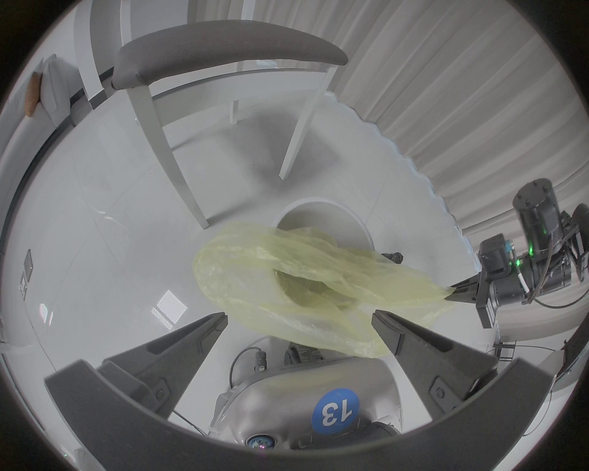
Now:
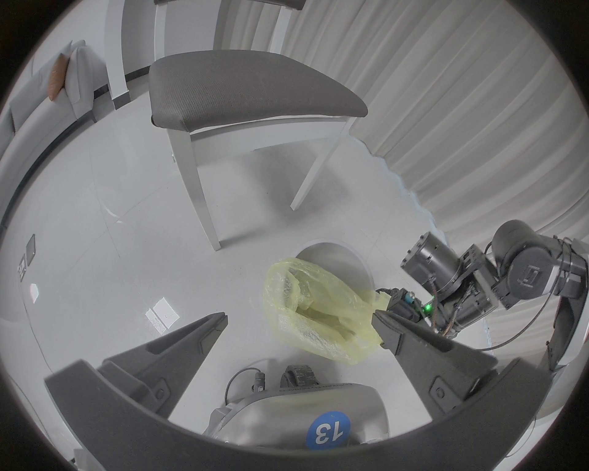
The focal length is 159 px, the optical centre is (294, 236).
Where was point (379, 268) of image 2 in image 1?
[379, 234]
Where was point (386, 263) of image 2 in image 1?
[385, 228]
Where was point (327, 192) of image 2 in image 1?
[318, 159]
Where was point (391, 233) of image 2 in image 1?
[389, 199]
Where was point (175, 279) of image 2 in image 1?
[166, 264]
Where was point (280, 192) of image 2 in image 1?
[267, 163]
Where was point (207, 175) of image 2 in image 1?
[189, 154]
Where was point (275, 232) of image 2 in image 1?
[265, 204]
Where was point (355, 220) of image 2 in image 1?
[349, 186]
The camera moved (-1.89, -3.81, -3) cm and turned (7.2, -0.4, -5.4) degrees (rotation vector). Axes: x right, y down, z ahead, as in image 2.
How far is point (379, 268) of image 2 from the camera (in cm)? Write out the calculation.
In image 1: (379, 234)
Lens distortion: too large to triangulate
Estimated depth ≈ 67.8 cm
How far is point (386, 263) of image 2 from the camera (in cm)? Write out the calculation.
In image 1: (385, 228)
Lens distortion: too large to triangulate
Estimated depth ≈ 70.5 cm
